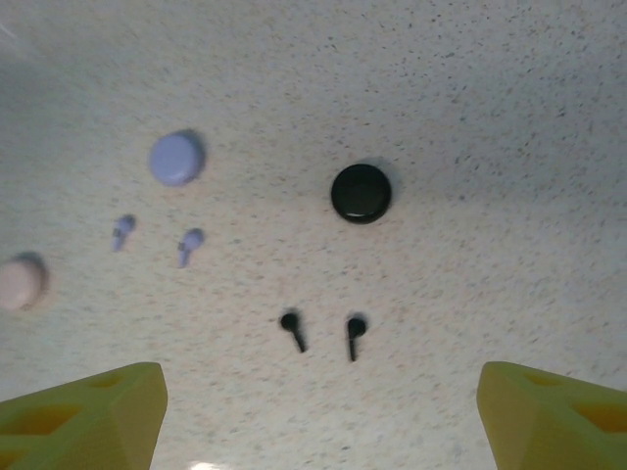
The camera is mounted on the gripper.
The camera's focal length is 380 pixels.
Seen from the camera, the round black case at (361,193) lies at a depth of 302 millimetres.
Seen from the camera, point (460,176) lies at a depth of 305 millimetres.
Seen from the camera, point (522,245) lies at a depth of 286 millimetres.
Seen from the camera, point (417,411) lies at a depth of 277 millimetres.
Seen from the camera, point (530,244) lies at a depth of 285 millimetres.
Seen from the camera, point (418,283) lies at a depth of 296 millimetres.
